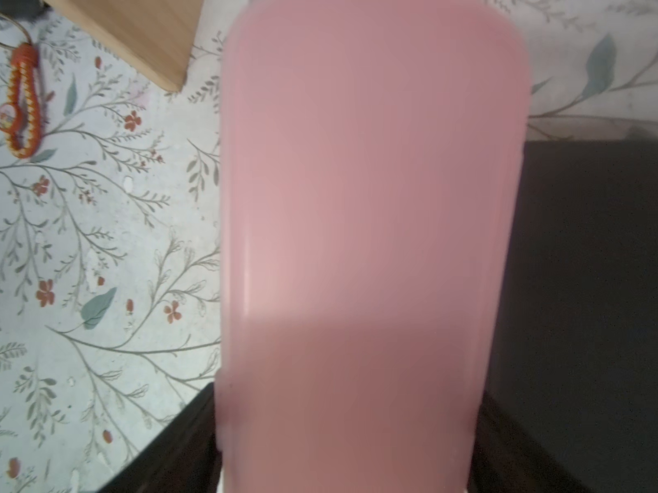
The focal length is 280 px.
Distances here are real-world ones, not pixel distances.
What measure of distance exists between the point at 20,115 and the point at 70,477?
248 mm

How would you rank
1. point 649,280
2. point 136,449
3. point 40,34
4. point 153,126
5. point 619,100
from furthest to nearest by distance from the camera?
point 40,34
point 153,126
point 136,449
point 619,100
point 649,280

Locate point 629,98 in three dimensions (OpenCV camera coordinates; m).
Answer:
(0.130, -0.059, 0.111)

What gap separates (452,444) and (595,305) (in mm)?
79

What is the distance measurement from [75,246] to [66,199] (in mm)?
36

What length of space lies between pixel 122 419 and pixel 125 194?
0.130 metres

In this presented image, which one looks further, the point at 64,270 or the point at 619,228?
the point at 64,270

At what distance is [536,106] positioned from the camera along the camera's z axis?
0.122 m

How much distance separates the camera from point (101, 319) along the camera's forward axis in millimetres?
184

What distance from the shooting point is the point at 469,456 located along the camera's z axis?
2.76 inches

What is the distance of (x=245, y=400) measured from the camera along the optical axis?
6.7cm

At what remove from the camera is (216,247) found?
16.4cm

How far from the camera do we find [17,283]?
0.691ft

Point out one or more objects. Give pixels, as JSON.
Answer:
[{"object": "pink pencil case", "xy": [373, 213]}]

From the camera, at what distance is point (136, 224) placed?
184 millimetres

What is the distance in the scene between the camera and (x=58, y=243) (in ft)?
0.667

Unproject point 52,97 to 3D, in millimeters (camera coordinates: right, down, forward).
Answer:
(-216, -109, 224)

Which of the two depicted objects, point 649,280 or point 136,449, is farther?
point 136,449
